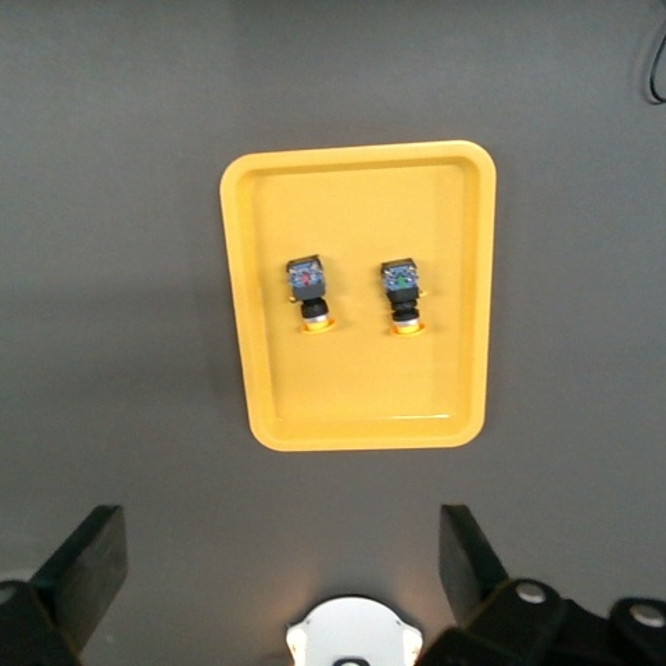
Can you tell how far the yellow tray is from the camera? Tell me briefly. The yellow tray appears at a camera distance of 62.6 cm.
Would the yellow tray go between two walls 64 cm apart? Yes
